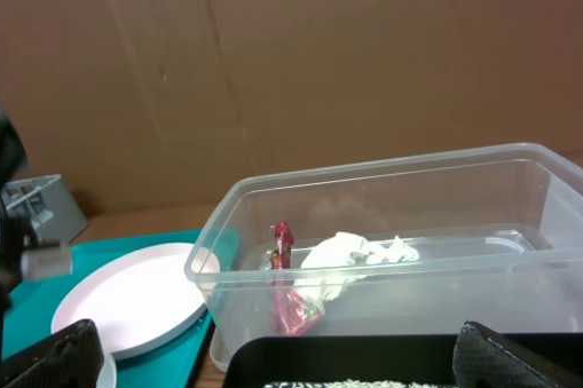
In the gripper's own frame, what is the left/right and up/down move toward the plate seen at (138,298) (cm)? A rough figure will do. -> Left by 16cm, then down by 21cm
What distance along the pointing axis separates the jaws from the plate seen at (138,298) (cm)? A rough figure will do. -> ~27cm
